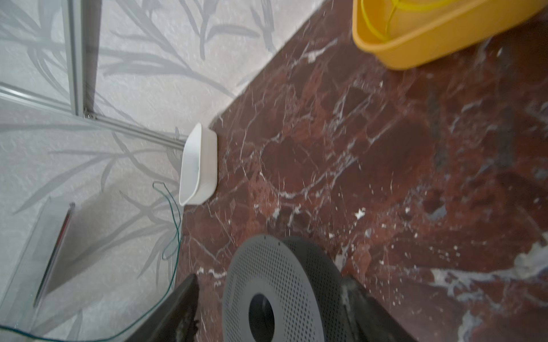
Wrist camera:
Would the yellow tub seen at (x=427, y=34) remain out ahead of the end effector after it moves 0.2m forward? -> No
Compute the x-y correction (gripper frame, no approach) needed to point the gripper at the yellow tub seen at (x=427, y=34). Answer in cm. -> right 15.1, then up 11.4
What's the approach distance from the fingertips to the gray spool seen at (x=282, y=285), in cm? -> 9.0
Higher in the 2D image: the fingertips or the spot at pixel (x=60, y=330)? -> The fingertips
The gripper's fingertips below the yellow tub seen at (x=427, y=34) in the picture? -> Yes
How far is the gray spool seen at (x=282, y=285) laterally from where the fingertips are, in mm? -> right 21
